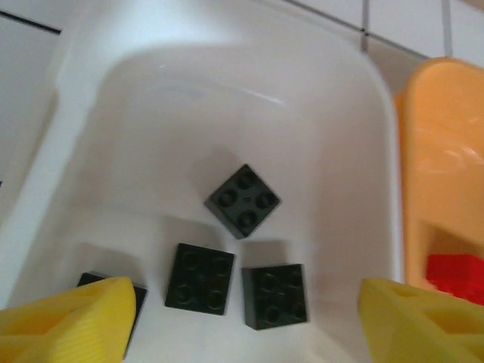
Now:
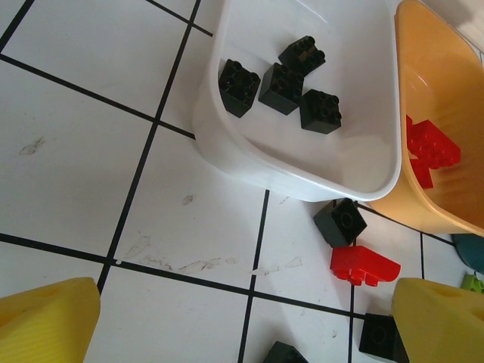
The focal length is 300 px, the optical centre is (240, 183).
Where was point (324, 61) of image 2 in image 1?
[278, 203]
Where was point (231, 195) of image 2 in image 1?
out of view
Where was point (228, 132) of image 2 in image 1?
out of view
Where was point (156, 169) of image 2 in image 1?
out of view
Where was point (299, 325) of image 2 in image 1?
out of view
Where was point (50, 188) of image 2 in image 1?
out of view
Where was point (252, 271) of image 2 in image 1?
out of view
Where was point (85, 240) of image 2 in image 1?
out of view
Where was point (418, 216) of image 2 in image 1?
out of view
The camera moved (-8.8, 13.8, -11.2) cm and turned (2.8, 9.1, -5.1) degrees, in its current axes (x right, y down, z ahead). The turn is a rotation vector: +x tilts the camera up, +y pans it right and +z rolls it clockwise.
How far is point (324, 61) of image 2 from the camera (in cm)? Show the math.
Match in image 1: (278, 203)
Lens distortion: small
Corrected for the turn = (278, 203) rotated by (-2.8, -9.1, 5.1) degrees = (228, 219)
Disparity in y = 219 - 61 = 158 px
Pixels from centre = 219 - 183 = 36 px
Depth = (focal length × move down - pixels from centre × move ahead) / disparity = (300 × 13.8 - 36 × (-11.2)) / 158 = (4140 - (-403.2)) / 158 = 4543.2 / 158 = 28.8 cm
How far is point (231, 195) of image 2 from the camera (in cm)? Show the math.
Match in image 1: out of view, so can't triangulate
Depth by eye ≈ 22.8 cm
